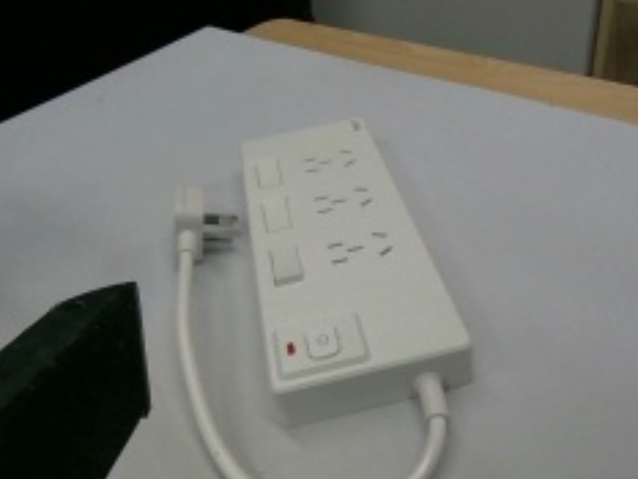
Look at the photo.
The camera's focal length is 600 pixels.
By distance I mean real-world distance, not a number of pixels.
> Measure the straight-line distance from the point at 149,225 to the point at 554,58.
137.0 cm
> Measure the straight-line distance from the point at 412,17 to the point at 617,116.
132.9 cm
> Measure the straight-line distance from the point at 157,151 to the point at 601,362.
34.7 cm
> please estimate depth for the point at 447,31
161.9 cm
